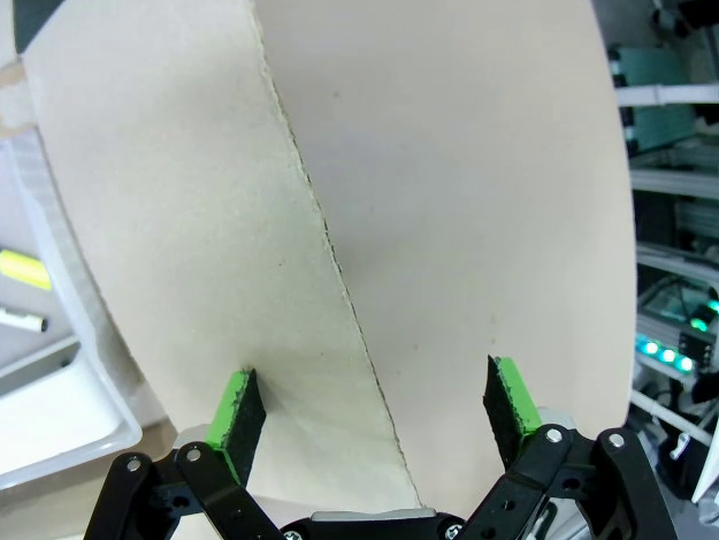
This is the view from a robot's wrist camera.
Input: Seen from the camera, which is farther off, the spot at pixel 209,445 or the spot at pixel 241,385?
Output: spot at pixel 241,385
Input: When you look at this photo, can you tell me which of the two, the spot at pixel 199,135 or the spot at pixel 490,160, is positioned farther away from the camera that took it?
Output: spot at pixel 490,160
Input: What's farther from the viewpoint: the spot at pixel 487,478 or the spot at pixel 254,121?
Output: spot at pixel 487,478
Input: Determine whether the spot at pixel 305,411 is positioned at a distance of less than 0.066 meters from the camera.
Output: No.
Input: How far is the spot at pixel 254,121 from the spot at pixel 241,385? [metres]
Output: 0.082
